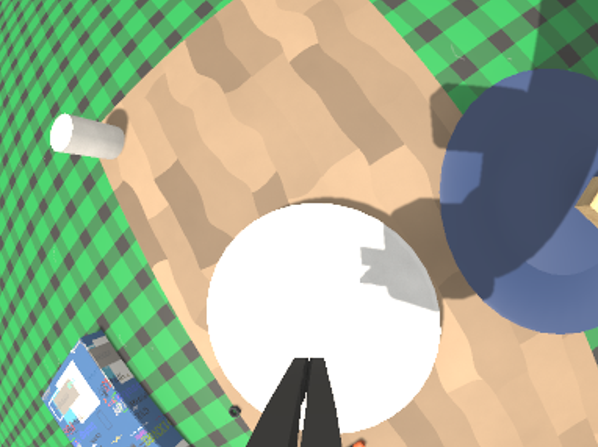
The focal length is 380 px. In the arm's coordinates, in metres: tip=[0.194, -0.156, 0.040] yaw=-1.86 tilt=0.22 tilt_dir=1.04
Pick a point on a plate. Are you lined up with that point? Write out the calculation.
Plate: pixel (324, 310)
Spot straight below the gripper: (347, 310)
Gap right in the image ≈ -0.017 m
Gap up in the image ≈ 0.000 m
Image right, in the arm's axes = (cos(yaw), sin(yaw)) = (cos(-1.86), sin(-1.86)) = (-0.285, -0.958)
Image up, in the arm's axes = (-sin(yaw), cos(yaw)) = (0.958, -0.285)
Move = gap right × image right + gap up × image up = -0.017 × (-0.285, -0.958) + 0.000 × (0.958, -0.285) = (0.005, 0.016) m
Target = tip + move = (0.194, -0.156) + (0.005, 0.016) = (0.199, -0.140) m
Length of the move = √(0.005² + 0.016²) = 0.017 m
Lined up (within 0.02 m)? 0.017 < 0.02, so yes
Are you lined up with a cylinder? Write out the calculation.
Cylinder: pixel (86, 138)
Spot straight below the gripper: (347, 310)
Gap right in the image ≈ -0.211 m
Gap up in the image ≈ 0.142 m
Image right, in the arm's axes = (cos(yaw), sin(yaw)) = (cos(-1.86), sin(-1.86)) = (-0.285, -0.958)
Image up, in the arm's axes = (-sin(yaw), cos(yaw)) = (0.958, -0.285)
Move = gap right × image right + gap up × image up = -0.211 × (-0.285, -0.958) + 0.142 × (0.958, -0.285) = (0.196, 0.162) m
Target = tip + move = (0.194, -0.156) + (0.196, 0.162) = (0.390, 0.006) m
Length of the move = √(0.196² + 0.162²) = 0.254 m
Lined up (within 0.02 m)? 0.254 ≥ 0.02, so no
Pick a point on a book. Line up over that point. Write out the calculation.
Book: pixel (116, 419)
Spot straight below the gripper: (347, 310)
Gap right in the image ≈ -0.223 m
Gap up in the image ≈ -0.123 m
Image right, in the arm's axes = (cos(yaw), sin(yaw)) = (cos(-1.86), sin(-1.86)) = (-0.285, -0.958)
Image up, in the arm's axes = (-sin(yaw), cos(yaw)) = (0.958, -0.285)
Move = gap right × image right + gap up × image up = -0.223 × (-0.285, -0.958) + (-0.123) × (0.958, -0.285) = (-0.054, 0.249) m
Target = tip + move = (0.194, -0.156) + (-0.054, 0.249) = (0.140, 0.093) m
Length of the move = √((-0.054)² + 0.249²) = 0.255 m
Lined up before the move (within 0.02 m)? 0.255 ≥ 0.02, so no
